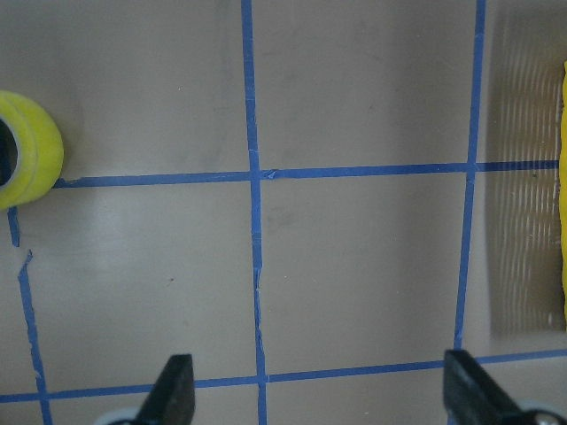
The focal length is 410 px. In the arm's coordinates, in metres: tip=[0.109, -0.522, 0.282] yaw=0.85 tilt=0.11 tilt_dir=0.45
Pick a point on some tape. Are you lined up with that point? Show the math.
Tape: pixel (32, 127)
Spot straight below the gripper: (270, 226)
Offset right in the image: about -0.212 m
Offset up in the image: about 0.107 m
Image right, in the arm's axes = (cos(yaw), sin(yaw)) = (cos(0.85), sin(0.85)) = (0.660, 0.751)
Image up, in the arm's axes = (-sin(yaw), cos(yaw)) = (-0.751, 0.660)
Move = offset right * image right + offset up * image up = -0.212 * (0.660, 0.751) + 0.107 * (-0.751, 0.660) = (-0.220, -0.089) m
Goal = tip + move = (0.109, -0.522) + (-0.220, -0.089) = (-0.111, -0.611) m
Length of the move = sqrt((-0.220)^2 + (-0.089)^2) = 0.237 m
Lined up (within 0.02 m)? 0.237 >= 0.02, so no
